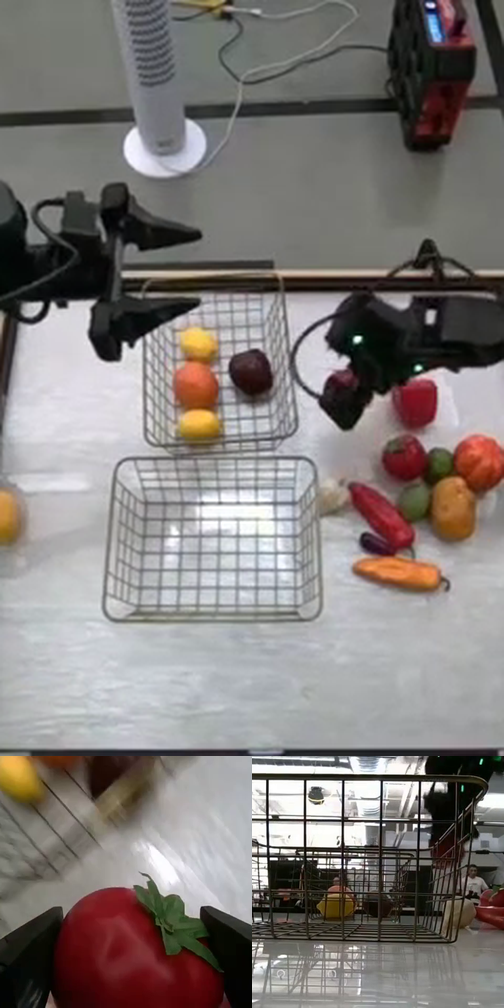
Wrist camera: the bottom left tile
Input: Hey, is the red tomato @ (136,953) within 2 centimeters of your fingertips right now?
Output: no
